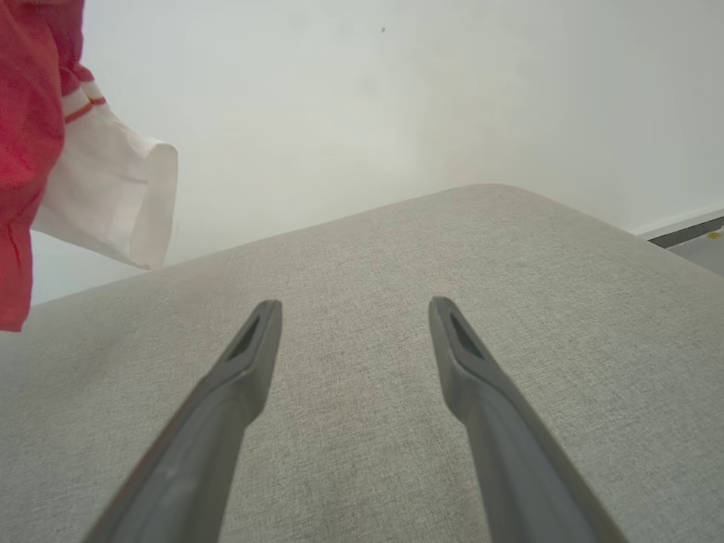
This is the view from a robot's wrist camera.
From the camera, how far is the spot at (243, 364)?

9 centimeters

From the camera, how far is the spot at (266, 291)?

33 centimeters

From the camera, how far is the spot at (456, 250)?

34 centimeters

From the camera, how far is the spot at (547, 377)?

20 centimeters

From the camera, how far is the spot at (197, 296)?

35 centimeters

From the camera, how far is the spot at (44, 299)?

60 centimeters

